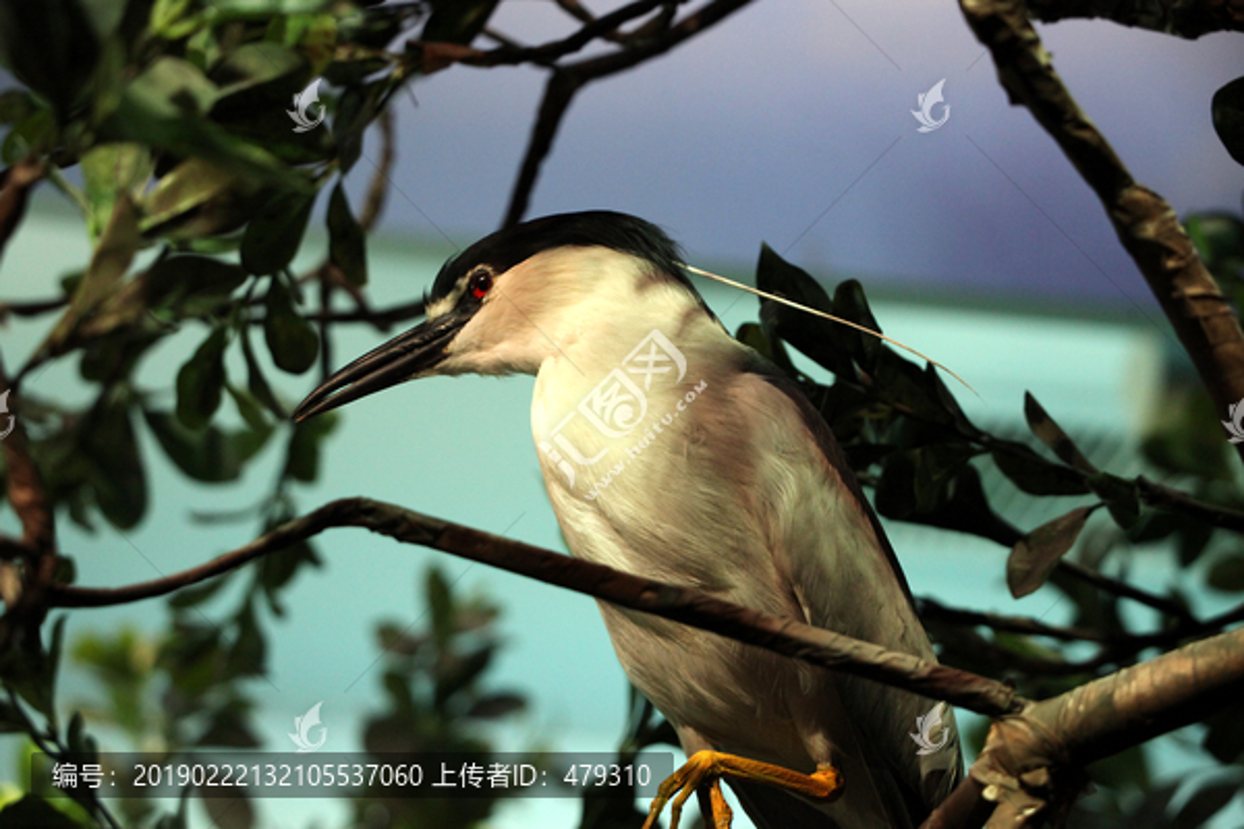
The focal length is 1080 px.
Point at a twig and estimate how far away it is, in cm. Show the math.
Pixel: (587, 581)
Endpoints: (57, 589), (1010, 689)
Span in pixels = sqrt((1010 - 57)^2 + (689 - 589)^2) = 958 px
Physical span: about 39.8 cm
Depth = focal length * physical span / span in pixels = 1080 * 39.8 / 958 = 44.9 cm
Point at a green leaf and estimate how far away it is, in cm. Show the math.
Pixel: (191, 129)
Endpoints: (127, 88), (309, 191)
Span in pixels = sqrt((309 - 127)^2 + (191 - 88)^2) = 209 px
Physical span: about 7.9 cm
Depth = focal length * physical span / span in pixels = 1080 * 7.9 / 209 = 40.8 cm
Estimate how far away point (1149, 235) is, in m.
0.568
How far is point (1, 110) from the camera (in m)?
0.644
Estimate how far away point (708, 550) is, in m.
0.593
